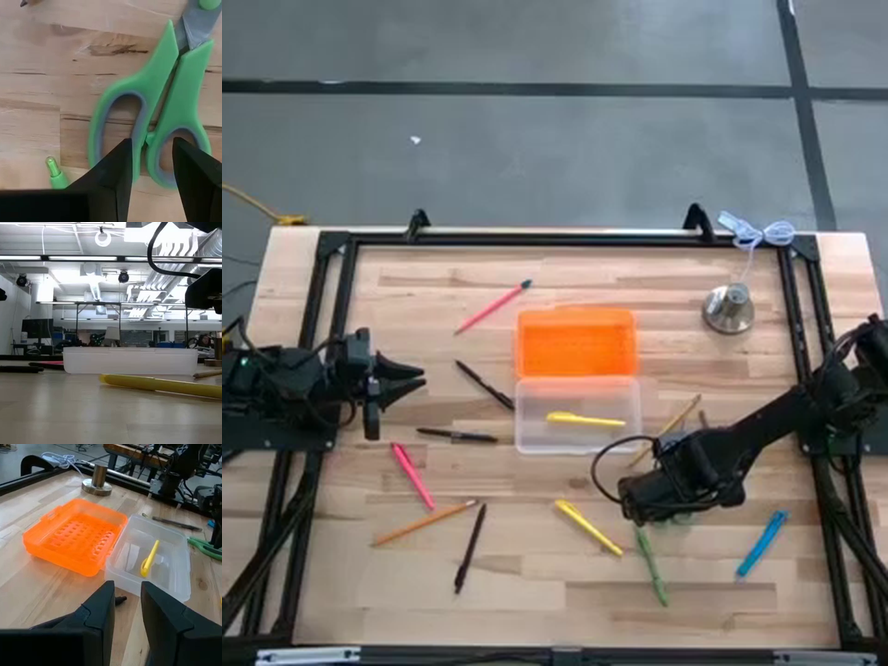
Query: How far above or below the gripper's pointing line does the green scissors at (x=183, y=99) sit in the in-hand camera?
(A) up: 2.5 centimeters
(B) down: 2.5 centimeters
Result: (A) up: 2.5 centimeters
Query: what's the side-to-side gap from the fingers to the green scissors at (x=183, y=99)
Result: Right: 1.6 centimeters.
